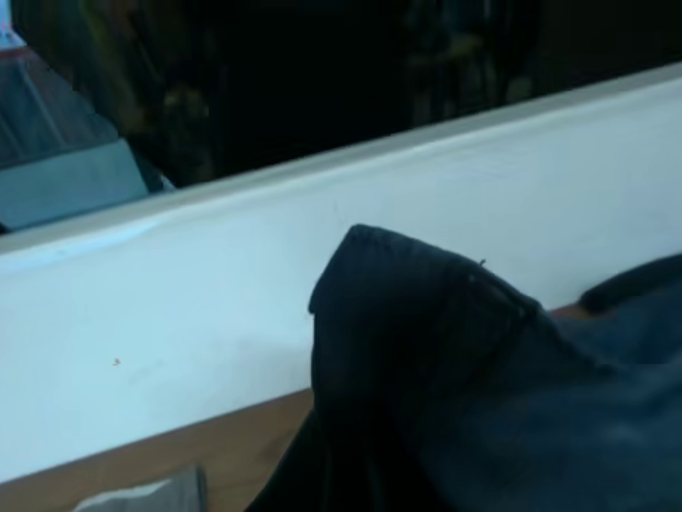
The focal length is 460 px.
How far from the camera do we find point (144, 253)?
602 mm

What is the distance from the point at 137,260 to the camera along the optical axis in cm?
60.4

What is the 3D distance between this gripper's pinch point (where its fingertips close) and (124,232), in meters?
0.560

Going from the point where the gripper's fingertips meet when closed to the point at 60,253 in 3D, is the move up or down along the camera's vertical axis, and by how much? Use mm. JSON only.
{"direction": "up", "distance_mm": 37}

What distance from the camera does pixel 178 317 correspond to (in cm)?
66.1

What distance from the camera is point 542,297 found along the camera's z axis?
0.805 m

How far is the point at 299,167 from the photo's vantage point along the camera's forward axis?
0.614 meters

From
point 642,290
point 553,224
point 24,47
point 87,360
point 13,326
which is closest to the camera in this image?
point 24,47

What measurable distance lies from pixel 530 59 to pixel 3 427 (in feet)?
3.133

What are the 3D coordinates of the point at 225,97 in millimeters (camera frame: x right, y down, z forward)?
(-152, -208, 607)

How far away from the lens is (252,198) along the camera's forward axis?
23.48 inches

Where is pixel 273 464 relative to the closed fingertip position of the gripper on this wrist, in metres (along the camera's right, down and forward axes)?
(-0.100, 0.275, 0.588)

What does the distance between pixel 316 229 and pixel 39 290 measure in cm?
36.6

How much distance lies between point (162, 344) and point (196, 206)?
0.747 ft

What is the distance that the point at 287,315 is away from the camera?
701mm

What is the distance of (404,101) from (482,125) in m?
0.117

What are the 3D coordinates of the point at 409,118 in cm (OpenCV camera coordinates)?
(10.2, -20.2, 68.0)

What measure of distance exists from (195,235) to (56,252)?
0.547 feet

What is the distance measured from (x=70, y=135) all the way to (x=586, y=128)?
2.293 feet

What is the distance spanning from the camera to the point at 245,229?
616 mm

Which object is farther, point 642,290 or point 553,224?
point 642,290

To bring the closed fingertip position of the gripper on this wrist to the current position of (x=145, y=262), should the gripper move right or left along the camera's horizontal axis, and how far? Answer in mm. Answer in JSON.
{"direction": "left", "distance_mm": 257}

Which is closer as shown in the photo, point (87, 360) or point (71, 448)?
point (87, 360)

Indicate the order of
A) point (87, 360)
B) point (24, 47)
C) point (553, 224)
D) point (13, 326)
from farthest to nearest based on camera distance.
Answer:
1. point (553, 224)
2. point (87, 360)
3. point (13, 326)
4. point (24, 47)

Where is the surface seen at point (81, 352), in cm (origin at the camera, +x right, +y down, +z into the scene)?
(-36.6, 13.6, 65.4)

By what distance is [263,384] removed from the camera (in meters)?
0.762

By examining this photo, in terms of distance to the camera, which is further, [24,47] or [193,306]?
[193,306]
